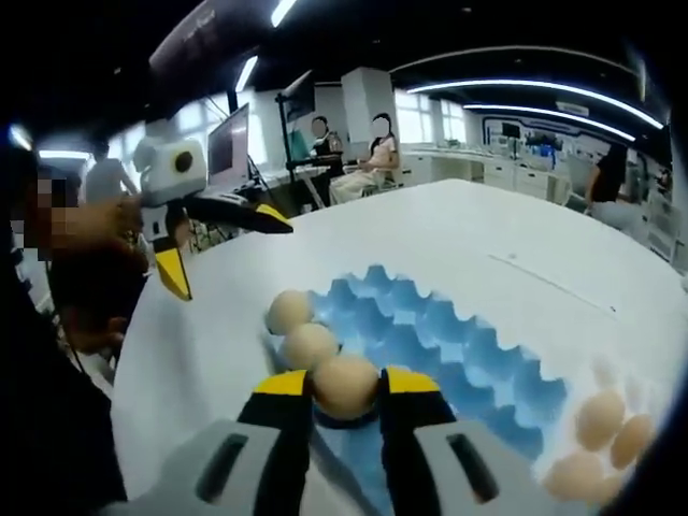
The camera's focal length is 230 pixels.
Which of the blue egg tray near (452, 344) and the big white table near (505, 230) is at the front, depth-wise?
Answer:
the blue egg tray
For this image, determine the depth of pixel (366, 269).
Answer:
31.4 centimeters
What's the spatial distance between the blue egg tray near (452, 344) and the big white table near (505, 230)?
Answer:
36.9 centimeters
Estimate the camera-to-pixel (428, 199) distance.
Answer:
61.2 centimeters
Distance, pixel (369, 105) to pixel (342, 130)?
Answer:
97.9 centimeters
